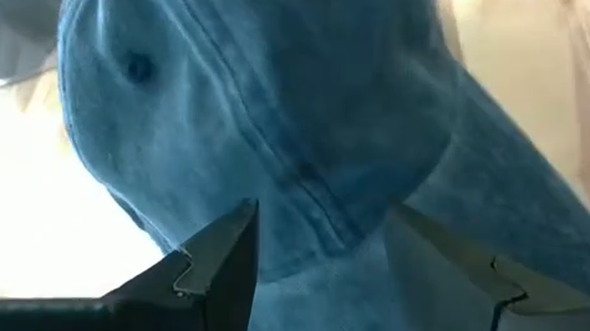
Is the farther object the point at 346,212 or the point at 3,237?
the point at 3,237

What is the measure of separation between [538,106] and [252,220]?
0.471ft

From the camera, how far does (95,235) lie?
0.849 ft

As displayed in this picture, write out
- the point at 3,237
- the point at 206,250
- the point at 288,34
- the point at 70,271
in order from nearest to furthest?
1. the point at 206,250
2. the point at 288,34
3. the point at 70,271
4. the point at 3,237

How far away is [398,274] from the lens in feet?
0.32

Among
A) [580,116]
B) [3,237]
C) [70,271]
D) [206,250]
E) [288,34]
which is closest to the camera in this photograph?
[206,250]

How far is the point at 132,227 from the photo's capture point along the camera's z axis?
9.75 inches

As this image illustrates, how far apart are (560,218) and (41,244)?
305mm

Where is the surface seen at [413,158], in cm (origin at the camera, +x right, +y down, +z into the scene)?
(3.9, -0.2, 13.3)

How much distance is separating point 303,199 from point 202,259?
0.177 ft

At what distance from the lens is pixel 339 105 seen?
0.12m

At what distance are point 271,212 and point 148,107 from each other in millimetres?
54

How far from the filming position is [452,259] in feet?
0.24

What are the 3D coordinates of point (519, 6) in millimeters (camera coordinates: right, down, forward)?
(111, -78, 195)

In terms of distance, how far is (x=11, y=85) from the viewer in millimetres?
424

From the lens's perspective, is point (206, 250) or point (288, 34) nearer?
point (206, 250)

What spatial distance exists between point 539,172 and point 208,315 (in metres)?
0.13

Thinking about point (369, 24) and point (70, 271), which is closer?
point (369, 24)

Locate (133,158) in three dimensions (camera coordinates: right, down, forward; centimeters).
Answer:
(-5.6, -0.2, 13.9)

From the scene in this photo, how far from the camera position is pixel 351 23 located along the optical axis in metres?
0.12

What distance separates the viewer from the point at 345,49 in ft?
0.41

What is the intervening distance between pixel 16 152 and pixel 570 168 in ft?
1.33

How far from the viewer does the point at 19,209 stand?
1.023 ft
